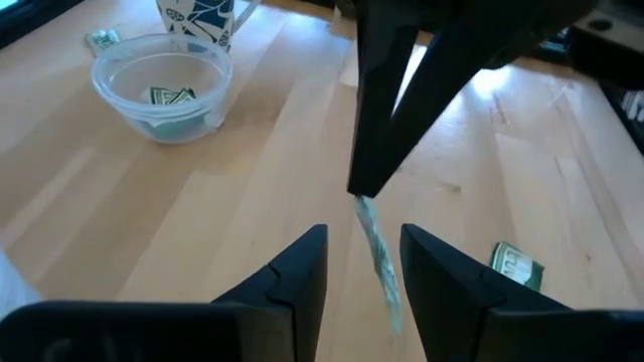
Q: I'd like the distance from the camera to the surface at <557, 267>. (Unit: centimetres)
A: 26.8 cm
Q: Looking from the camera, how much further away is the surface at <113, 184> than the surface at <288, 299> in centimetres?
A: 19.1 cm
Q: Is the surface at <314, 263> further away from the camera than the surface at <247, 78>? Reply YES or NO.
A: NO
Q: In this image, is the surface at <202, 44> over 48 cm away from the camera? Reply YES or NO.
A: NO
Q: Can you estimate how far the surface at <288, 299> is from the surface at <202, 44> in centimetres?
A: 31.2 cm
